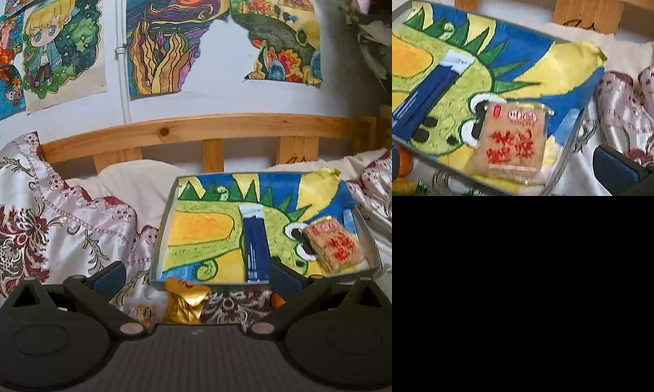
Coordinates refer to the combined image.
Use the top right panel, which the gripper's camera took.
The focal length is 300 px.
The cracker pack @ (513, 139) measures 7 centimetres across.
